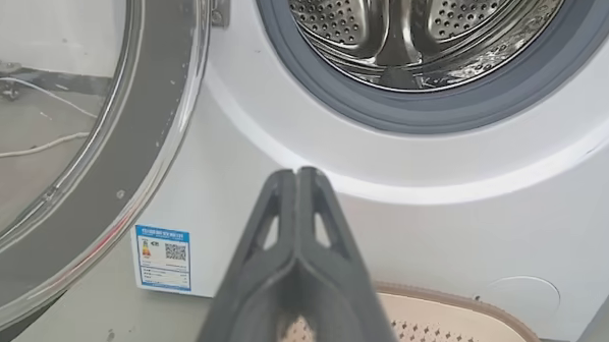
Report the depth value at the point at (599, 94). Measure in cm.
Roughly 49.7 cm from the viewpoint.
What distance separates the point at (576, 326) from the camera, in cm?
67.7 cm.
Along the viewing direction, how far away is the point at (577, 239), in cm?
The depth is 58.4 cm.
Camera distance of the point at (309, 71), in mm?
The depth is 512 mm.
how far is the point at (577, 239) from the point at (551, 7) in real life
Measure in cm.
Straight line: 27.0 cm.
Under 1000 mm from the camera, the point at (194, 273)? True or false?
True.
